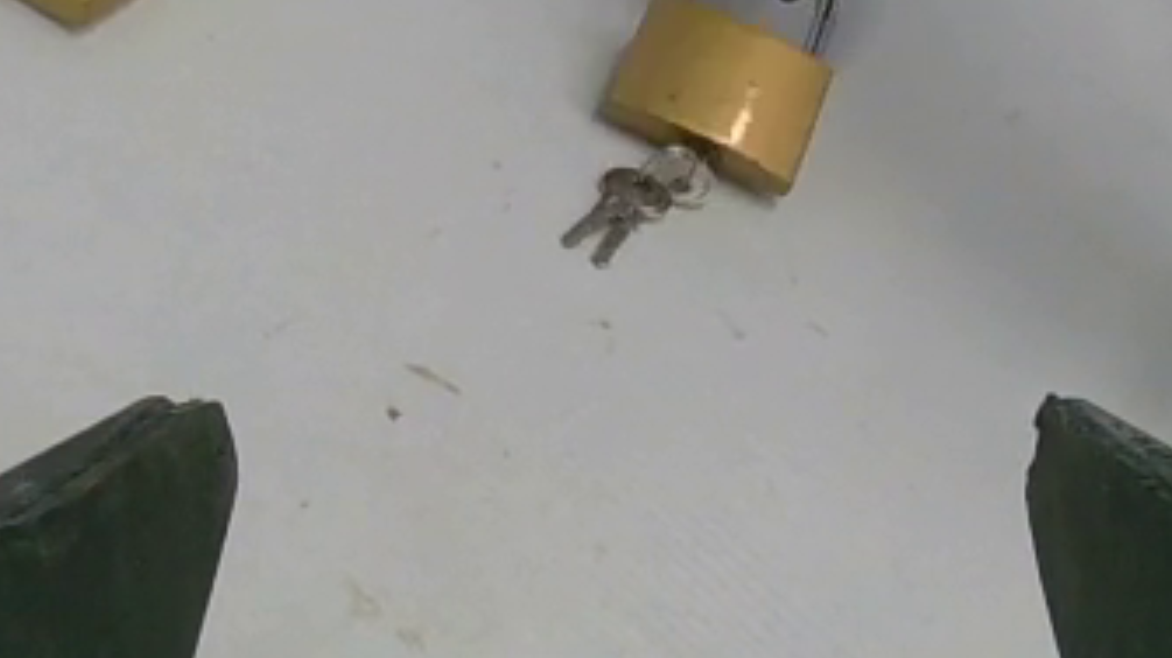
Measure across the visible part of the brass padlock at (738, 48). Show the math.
True span ≈ 6.4 cm
Opposite edges: (651, 7), (825, 89)
Apparent span = √((825 − 651)² + (89 − 7)²) = 192 px
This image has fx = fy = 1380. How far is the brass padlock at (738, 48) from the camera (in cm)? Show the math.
Depth = focal length × true span / apparent span = 1380 × 6.4 / 192 = 46.0 cm
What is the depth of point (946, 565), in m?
0.378
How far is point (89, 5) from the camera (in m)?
0.383
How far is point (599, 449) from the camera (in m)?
0.358
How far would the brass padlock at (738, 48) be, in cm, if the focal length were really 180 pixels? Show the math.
Depth = focal length × true span / apparent span = 180 × 6.4 / 192 = 6.0 cm
